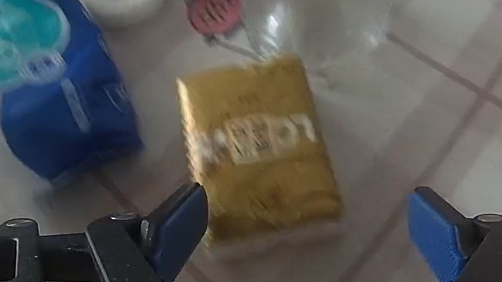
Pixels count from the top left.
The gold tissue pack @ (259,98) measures 1.8 inches across.
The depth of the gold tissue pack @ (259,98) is 6.7 inches.
